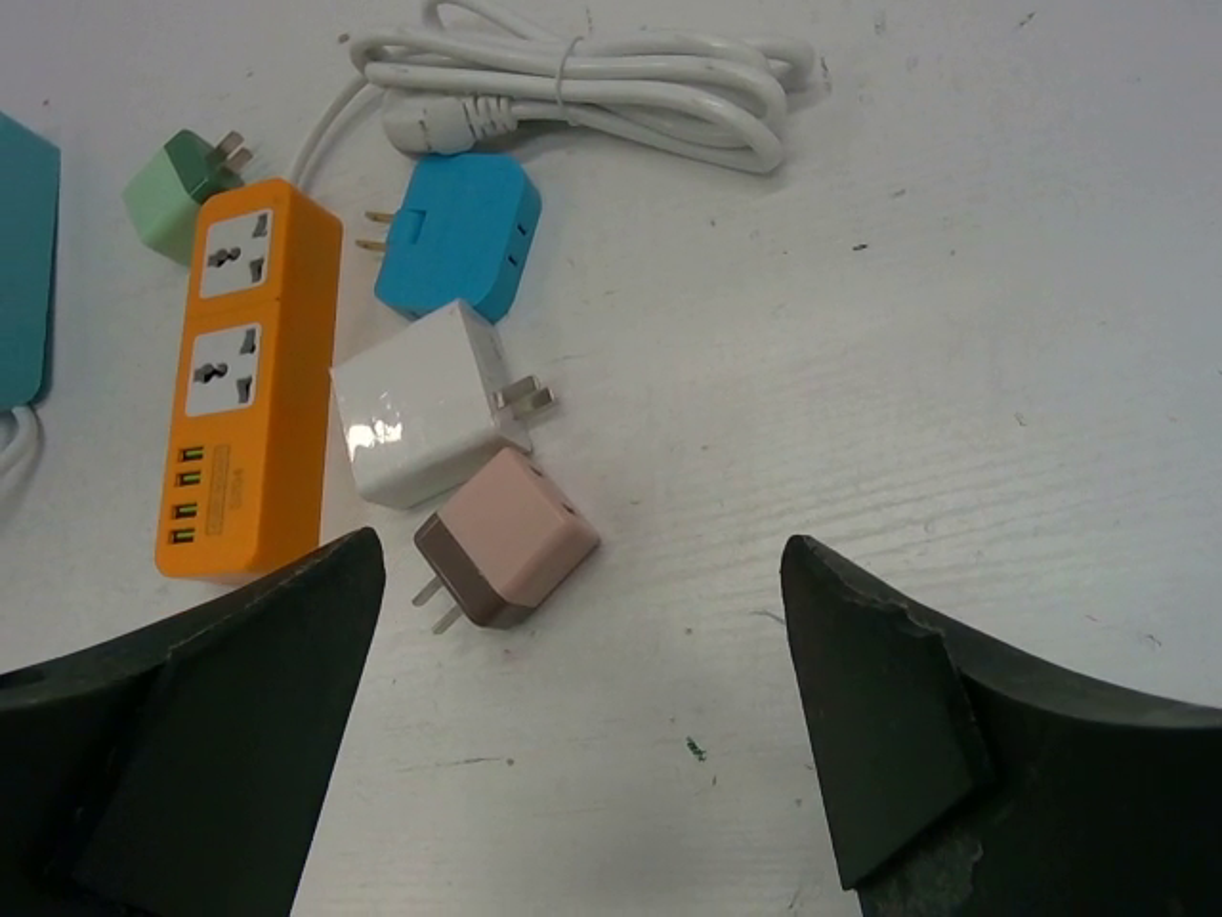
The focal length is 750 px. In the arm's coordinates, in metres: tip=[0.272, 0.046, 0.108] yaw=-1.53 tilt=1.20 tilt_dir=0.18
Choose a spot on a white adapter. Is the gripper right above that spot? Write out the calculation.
White adapter: at (430, 402)
Spot straight below the gripper: (695, 602)
Error right in the image ≈ -0.081 m
Error up in the image ≈ 0.066 m
Image right, in the arm's axes = (cos(yaw), sin(yaw)) = (cos(-1.53), sin(-1.53)) = (0.041, -0.999)
Image up, in the arm's axes = (-sin(yaw), cos(yaw)) = (0.999, 0.041)
Move = error right · image right + error up · image up = -0.081 · (0.041, -0.999) + 0.066 · (0.999, 0.041) = (0.063, 0.084) m
Goal = tip + move = (0.272, 0.046) + (0.063, 0.084) = (0.335, 0.130) m
Length of the move = √(0.063² + 0.084²) = 0.105 m
Lined up (within 0.02 m)? 0.105 ≥ 0.02, so no
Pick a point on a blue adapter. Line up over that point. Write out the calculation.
Blue adapter: at (464, 224)
Spot straight below the gripper: (695, 602)
Error right in the image ≈ -0.078 m
Error up in the image ≈ 0.140 m
Image right, in the arm's axes = (cos(yaw), sin(yaw)) = (cos(-1.53), sin(-1.53)) = (0.041, -0.999)
Image up, in the arm's axes = (-sin(yaw), cos(yaw)) = (0.999, 0.041)
Move = error right · image right + error up · image up = -0.078 · (0.041, -0.999) + 0.140 · (0.999, 0.041) = (0.137, 0.084) m
Goal = tip + move = (0.272, 0.046) + (0.137, 0.084) = (0.409, 0.130) m
Length of the move = √(0.137² + 0.084²) = 0.161 m
Lined up to begin with (within 0.02 m)? 0.161 ≥ 0.02, so no
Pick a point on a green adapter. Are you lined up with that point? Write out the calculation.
Green adapter: at (188, 170)
Spot straight below the gripper: (695, 602)
Error right in the image ≈ -0.213 m
Error up in the image ≈ 0.191 m
Image right, in the arm's axes = (cos(yaw), sin(yaw)) = (cos(-1.53), sin(-1.53)) = (0.041, -0.999)
Image up, in the arm's axes = (-sin(yaw), cos(yaw)) = (0.999, 0.041)
Move = error right · image right + error up · image up = -0.213 · (0.041, -0.999) + 0.191 · (0.999, 0.041) = (0.182, 0.221) m
Goal = tip + move = (0.272, 0.046) + (0.182, 0.221) = (0.454, 0.267) m
Length of the move = √(0.182² + 0.221²) = 0.286 m
Lined up (within 0.02 m)? 0.286 ≥ 0.02, so no
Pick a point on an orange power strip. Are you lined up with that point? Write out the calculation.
Orange power strip: at (252, 392)
Spot straight below the gripper: (695, 602)
Error right in the image ≈ -0.157 m
Error up in the image ≈ 0.078 m
Image right, in the arm's axes = (cos(yaw), sin(yaw)) = (cos(-1.53), sin(-1.53)) = (0.041, -0.999)
Image up, in the arm's axes = (-sin(yaw), cos(yaw)) = (0.999, 0.041)
Move = error right · image right + error up · image up = -0.157 · (0.041, -0.999) + 0.078 · (0.999, 0.041) = (0.071, 0.160) m
Goal = tip + move = (0.272, 0.046) + (0.071, 0.160) = (0.343, 0.206) m
Length of the move = √(0.071² + 0.160²) = 0.175 m
Lined up (within 0.02 m)? 0.175 ≥ 0.02, so no
